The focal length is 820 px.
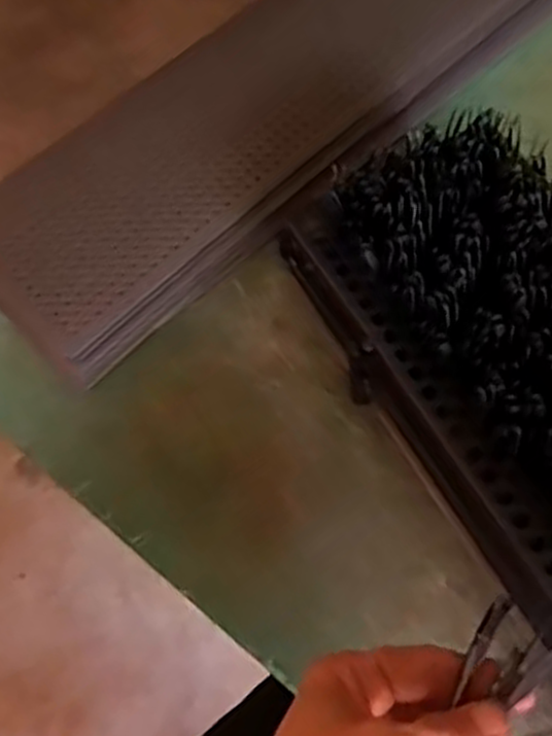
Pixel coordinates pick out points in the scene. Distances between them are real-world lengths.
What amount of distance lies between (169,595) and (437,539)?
63.7 cm

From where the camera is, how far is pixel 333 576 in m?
0.442

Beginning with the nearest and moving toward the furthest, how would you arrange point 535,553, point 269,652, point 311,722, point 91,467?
point 311,722 < point 535,553 < point 269,652 < point 91,467

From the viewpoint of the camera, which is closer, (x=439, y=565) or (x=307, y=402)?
(x=439, y=565)

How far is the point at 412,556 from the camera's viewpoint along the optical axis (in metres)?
0.446

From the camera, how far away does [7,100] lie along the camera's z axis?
5.056 feet

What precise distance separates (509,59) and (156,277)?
0.314 metres

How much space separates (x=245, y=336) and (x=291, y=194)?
3.90 inches

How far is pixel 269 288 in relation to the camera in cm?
52.1

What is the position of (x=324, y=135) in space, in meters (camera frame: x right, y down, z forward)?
(0.032, -0.153, 0.526)

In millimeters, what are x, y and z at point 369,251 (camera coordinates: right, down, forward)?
(46, -58, 400)

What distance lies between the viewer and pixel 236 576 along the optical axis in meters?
0.442

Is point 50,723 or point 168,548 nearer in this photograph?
point 168,548

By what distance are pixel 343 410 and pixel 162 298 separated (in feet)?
0.424

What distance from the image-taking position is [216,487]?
1.528 feet

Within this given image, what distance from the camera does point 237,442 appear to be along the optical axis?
475 mm

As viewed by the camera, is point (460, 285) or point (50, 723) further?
point (50, 723)

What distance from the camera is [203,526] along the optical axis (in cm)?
45.6

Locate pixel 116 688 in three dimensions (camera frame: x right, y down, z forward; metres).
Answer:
(-0.179, 0.360, 0.987)

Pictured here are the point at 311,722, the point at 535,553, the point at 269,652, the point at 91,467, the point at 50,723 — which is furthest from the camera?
the point at 50,723

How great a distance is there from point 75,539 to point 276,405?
0.643 meters

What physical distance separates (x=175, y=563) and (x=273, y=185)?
0.772ft

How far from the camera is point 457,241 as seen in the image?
1.296 feet
